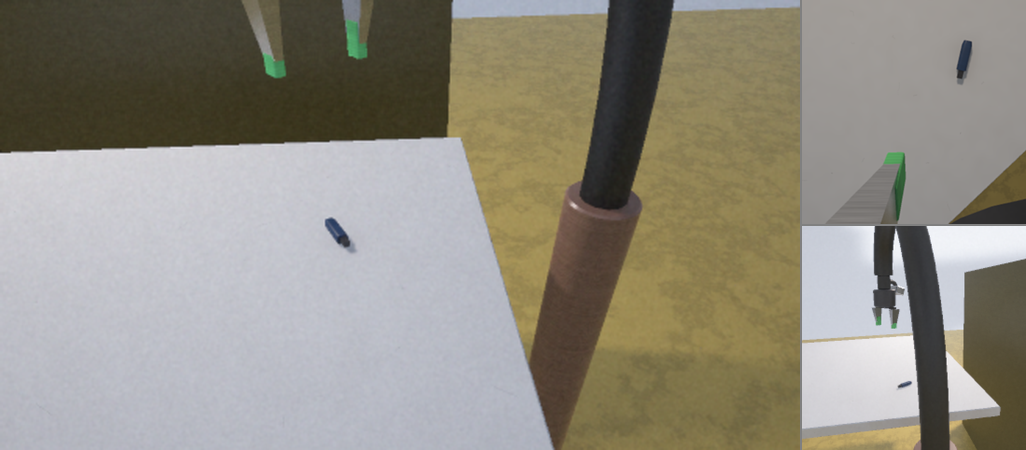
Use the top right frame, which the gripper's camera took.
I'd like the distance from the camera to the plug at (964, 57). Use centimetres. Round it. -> Maybe 29 centimetres.
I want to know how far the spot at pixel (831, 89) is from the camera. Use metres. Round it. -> About 0.33 metres from the camera.
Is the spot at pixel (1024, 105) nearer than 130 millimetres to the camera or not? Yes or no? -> no
